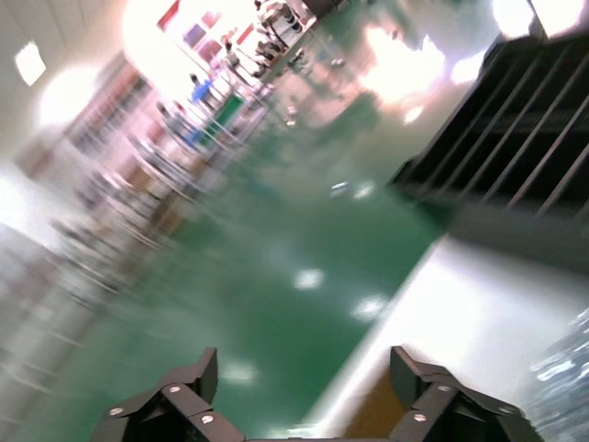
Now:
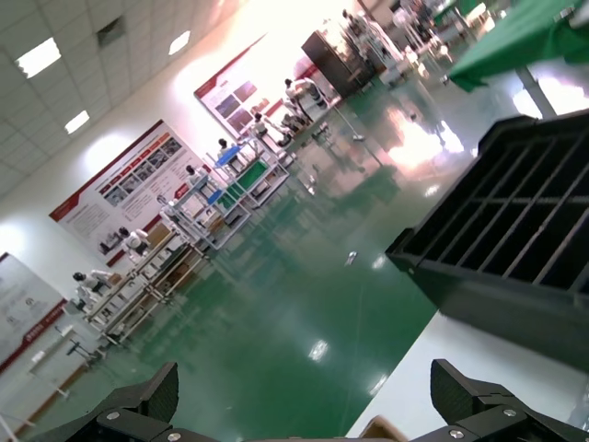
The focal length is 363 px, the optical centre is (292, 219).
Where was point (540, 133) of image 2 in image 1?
[543, 55]
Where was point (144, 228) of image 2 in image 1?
[125, 177]
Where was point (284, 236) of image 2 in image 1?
[268, 172]
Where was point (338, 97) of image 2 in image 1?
[313, 17]
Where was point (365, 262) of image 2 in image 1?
[351, 193]
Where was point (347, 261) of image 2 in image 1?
[332, 193]
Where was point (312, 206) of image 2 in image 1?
[293, 140]
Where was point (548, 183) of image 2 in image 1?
[552, 110]
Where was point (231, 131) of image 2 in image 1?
[201, 64]
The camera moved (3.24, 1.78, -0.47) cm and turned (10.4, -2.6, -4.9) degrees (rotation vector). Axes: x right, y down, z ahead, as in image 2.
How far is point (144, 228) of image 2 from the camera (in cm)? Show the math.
Match in image 1: (125, 177)
Lens distortion: small
With the camera's turn undone = (125, 177) rotated by (-10.4, 2.6, 4.9) degrees = (147, 230)
Parallax in x = 147 − 144 = 3 px, too small to triangulate
Depth ≈ 675.5 cm
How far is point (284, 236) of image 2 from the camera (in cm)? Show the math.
Match in image 1: (268, 172)
Lens distortion: small
With the camera's turn undone = (268, 172) rotated by (-10.4, 2.6, 4.9) degrees = (286, 237)
Parallax in x = 286 − 284 = 2 px, too small to triangulate
Depth ≈ 463.9 cm
